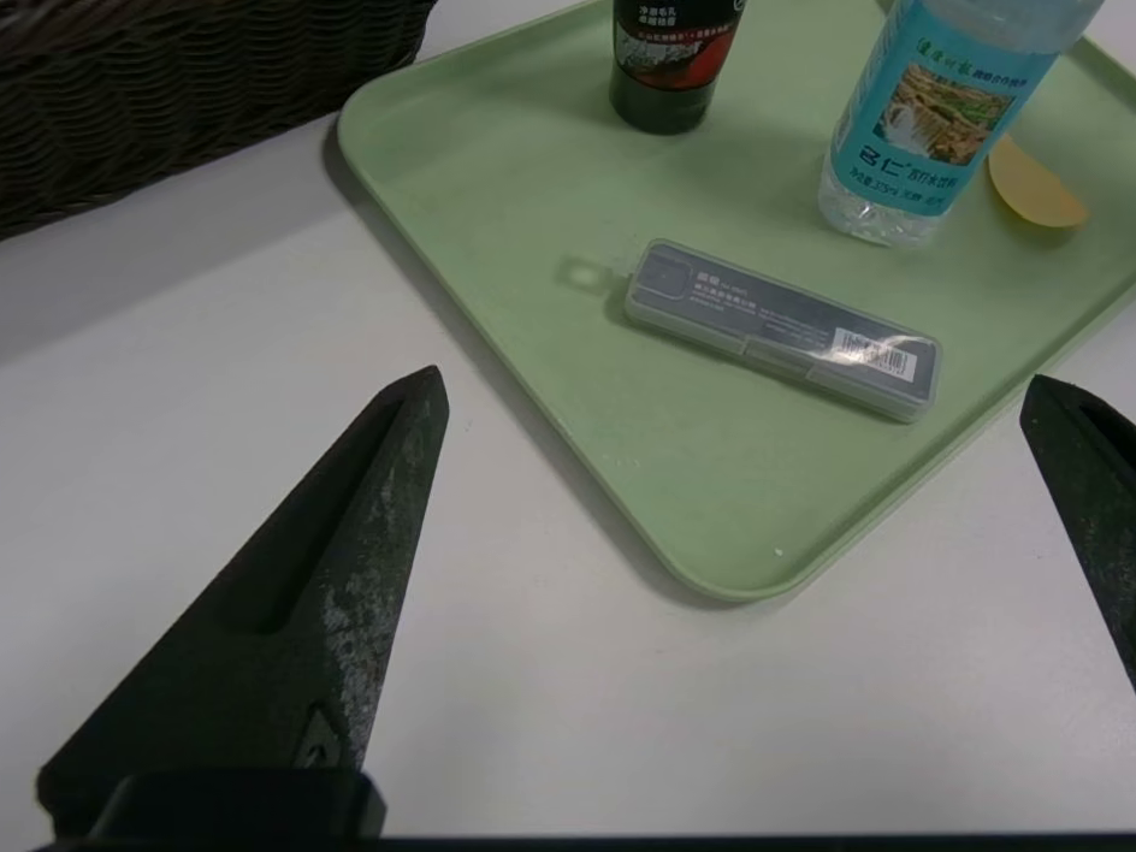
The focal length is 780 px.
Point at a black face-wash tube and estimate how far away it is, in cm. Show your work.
Position in the image: (699, 23)
Endpoints: (615, 57), (724, 60)
Size in the image = √((724 − 615)² + (60 − 57)²) = 109 px
Physical size ≈ 4.6 cm
Distance = focal length × physical size ÷ size in the image = 780 × 4.6 ÷ 109 = 32.9 cm
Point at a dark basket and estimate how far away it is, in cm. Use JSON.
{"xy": [83, 86], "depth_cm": 23.8}
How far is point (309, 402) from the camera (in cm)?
27.4
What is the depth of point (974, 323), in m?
0.338
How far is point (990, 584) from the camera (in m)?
0.286
